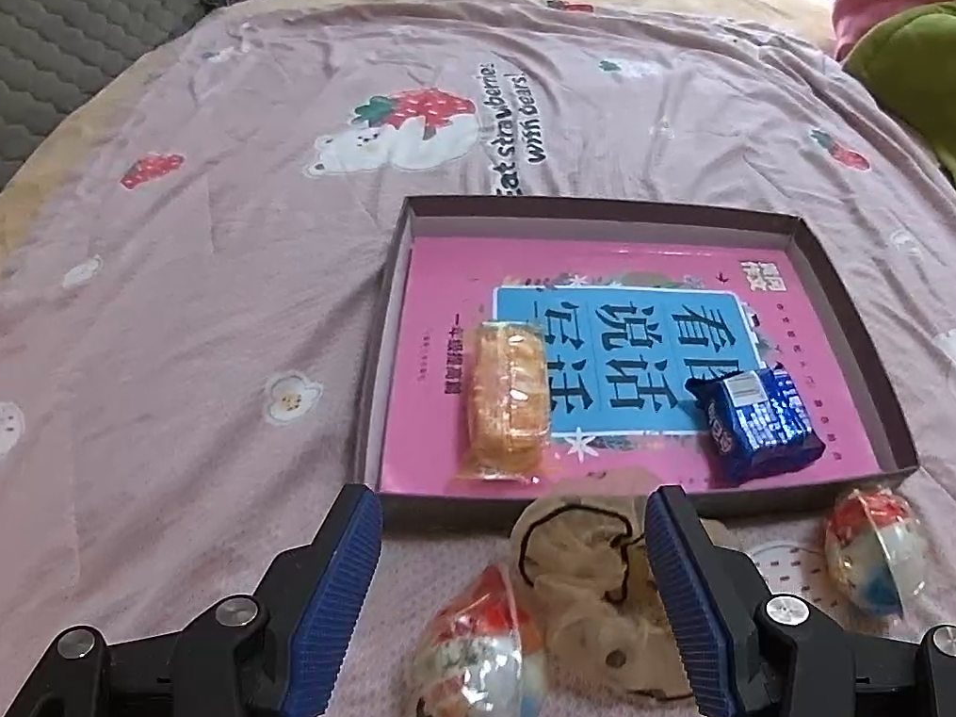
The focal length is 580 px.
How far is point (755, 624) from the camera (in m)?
0.074
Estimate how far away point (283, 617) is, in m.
0.075
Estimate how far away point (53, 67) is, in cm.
54.5
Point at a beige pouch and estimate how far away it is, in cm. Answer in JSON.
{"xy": [593, 587], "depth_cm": 21.0}
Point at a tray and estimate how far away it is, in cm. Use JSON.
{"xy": [810, 329], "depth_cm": 36.1}
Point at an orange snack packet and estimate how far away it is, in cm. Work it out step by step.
Pixel: (510, 398)
Opposite edges: (464, 399), (550, 399)
Size in pixels = 550 - 464 = 86 px
True size ≈ 4.2 cm
Distance = focal length * true size / size in pixels = 580 * 4.2 / 86 = 28.3 cm
